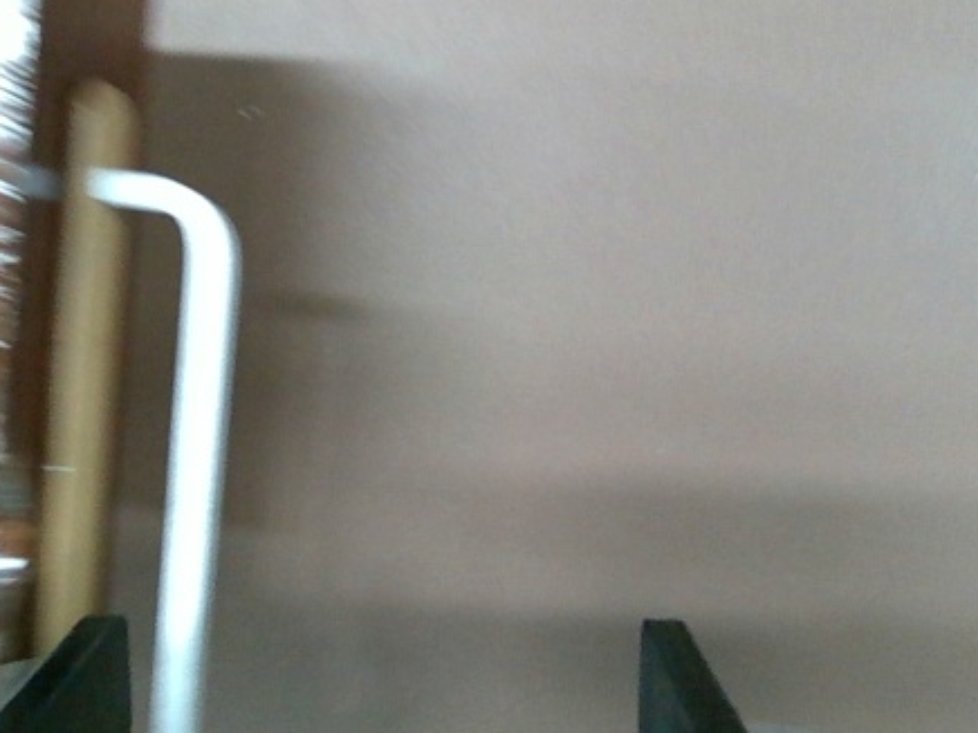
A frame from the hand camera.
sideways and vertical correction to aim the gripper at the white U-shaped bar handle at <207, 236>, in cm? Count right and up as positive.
[-4.8, 7.6]
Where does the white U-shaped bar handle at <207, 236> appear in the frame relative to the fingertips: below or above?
above
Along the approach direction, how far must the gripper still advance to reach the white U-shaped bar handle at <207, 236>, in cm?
5.8
